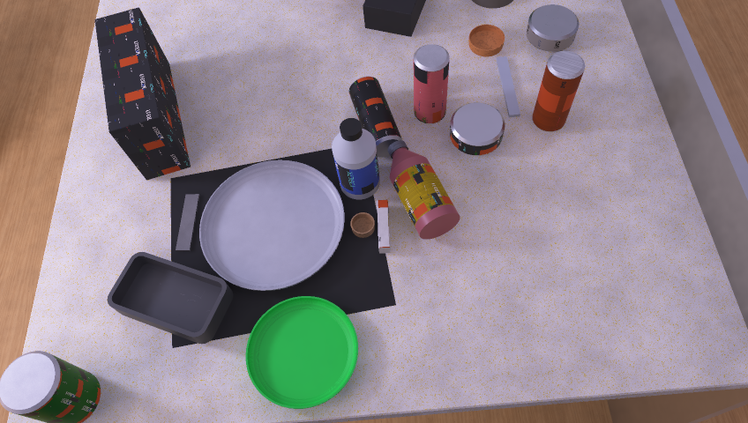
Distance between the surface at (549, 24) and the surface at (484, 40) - 11.1 centimeters
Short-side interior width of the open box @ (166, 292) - 7.6 centimeters
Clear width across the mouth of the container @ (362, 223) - 3.2 centimeters
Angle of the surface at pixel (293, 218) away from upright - 90 degrees
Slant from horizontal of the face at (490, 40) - 0 degrees
